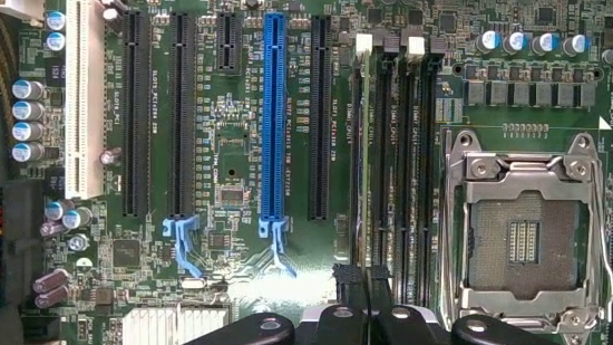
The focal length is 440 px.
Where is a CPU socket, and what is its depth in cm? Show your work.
Position in the image: (522, 235)
Endpoints: (439, 237), (604, 241)
Size in the image = sqrt((604 - 439)**2 + (241 - 237)**2) = 165 px
Real size ~ 7.9 cm
Depth = focal length * real size / size in the image = 440 * 7.9 / 165 = 21.1 cm
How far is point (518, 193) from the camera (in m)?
0.198
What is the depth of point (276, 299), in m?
0.202
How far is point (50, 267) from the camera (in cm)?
19.7
